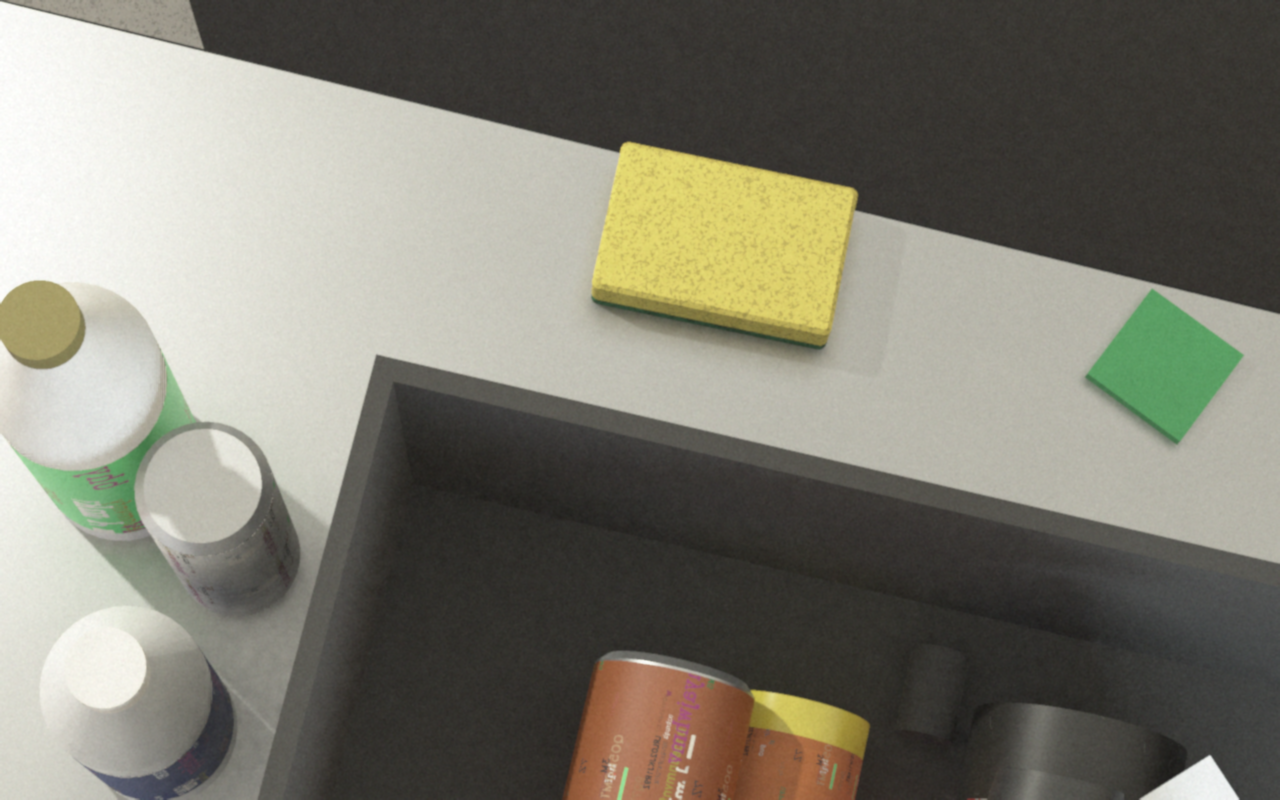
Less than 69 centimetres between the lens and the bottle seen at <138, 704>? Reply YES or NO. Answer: NO
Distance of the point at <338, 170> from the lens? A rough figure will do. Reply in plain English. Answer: The point at <338, 170> is at a depth of 123 centimetres.
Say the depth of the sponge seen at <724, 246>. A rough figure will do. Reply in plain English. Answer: Judging by eye, the sponge seen at <724, 246> is 120 centimetres from the camera.
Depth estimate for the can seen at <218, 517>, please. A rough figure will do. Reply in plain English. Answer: The distance from the camera to the can seen at <218, 517> is 105 centimetres.
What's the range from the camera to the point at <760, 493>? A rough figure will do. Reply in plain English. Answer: In this image, the depth of the point at <760, 493> is roughly 106 centimetres.
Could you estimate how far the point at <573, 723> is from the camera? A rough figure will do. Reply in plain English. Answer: The point at <573, 723> has a depth from the camera of 116 centimetres.
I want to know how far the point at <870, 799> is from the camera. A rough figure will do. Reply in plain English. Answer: In this image, the depth of the point at <870, 799> is roughly 116 centimetres.
